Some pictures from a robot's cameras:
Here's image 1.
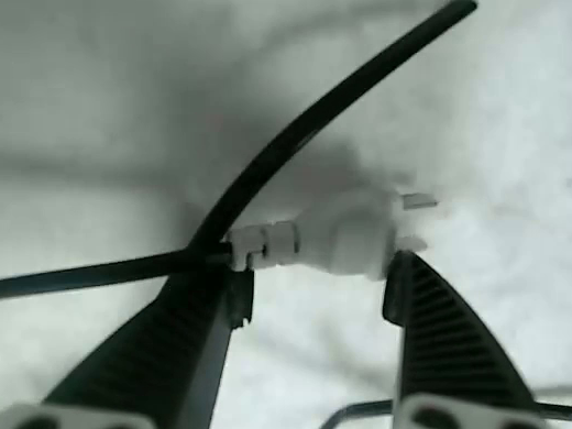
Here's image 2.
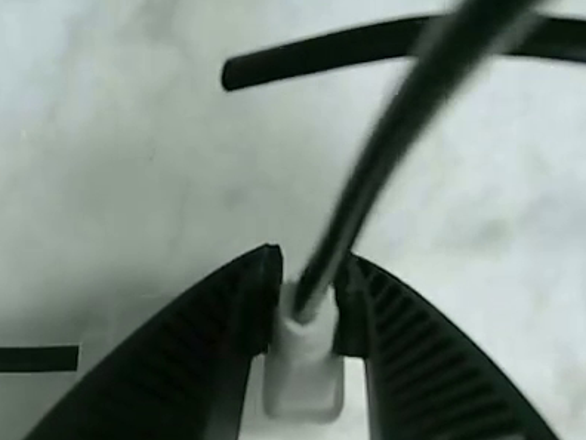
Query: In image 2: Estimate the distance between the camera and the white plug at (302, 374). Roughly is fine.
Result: About 13 centimetres.
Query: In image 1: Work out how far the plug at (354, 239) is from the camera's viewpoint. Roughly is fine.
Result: 13 centimetres or so.
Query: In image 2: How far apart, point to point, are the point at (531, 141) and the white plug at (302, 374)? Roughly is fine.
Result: About 7 centimetres, straight-line.
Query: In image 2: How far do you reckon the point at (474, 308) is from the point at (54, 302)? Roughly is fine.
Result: Around 9 centimetres.
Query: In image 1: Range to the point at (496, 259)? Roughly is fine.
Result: Roughly 15 centimetres.
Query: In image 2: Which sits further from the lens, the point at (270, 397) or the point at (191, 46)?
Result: The point at (191, 46) lies farther out.
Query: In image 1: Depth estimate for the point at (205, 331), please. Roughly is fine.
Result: 10 centimetres.
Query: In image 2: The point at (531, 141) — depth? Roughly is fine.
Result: Somewhere near 14 centimetres.
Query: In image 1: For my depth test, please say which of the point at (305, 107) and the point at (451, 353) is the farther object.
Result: The point at (305, 107) is the farther one.
